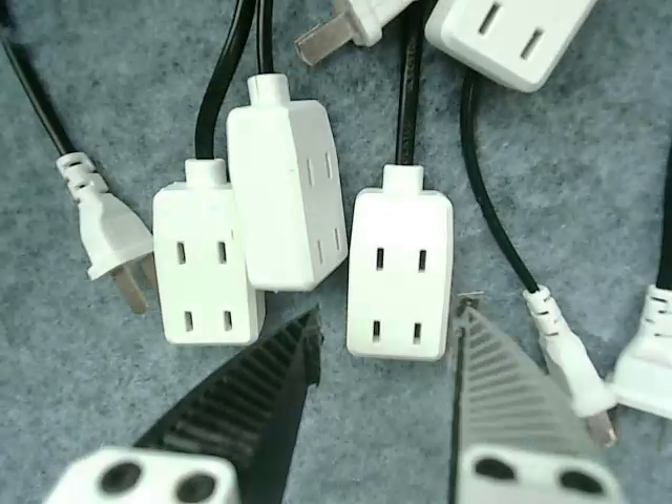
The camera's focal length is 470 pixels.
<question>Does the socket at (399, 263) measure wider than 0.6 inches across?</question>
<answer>Yes</answer>
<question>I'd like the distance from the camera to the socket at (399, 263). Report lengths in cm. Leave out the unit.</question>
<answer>13.5</answer>
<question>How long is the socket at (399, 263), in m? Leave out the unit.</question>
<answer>0.056</answer>
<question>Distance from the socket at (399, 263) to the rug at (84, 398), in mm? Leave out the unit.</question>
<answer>136</answer>
